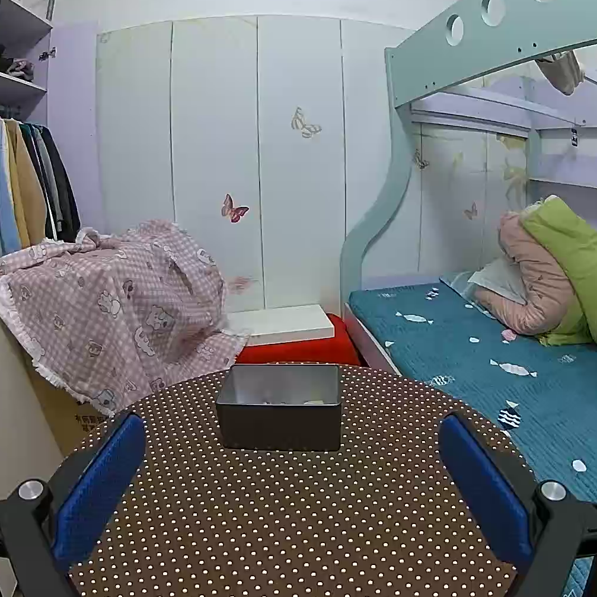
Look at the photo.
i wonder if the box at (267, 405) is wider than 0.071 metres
Yes

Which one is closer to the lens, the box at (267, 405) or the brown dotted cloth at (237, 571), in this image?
brown dotted cloth

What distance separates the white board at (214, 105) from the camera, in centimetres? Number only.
142.8

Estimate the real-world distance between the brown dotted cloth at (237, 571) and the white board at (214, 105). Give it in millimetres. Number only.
1665

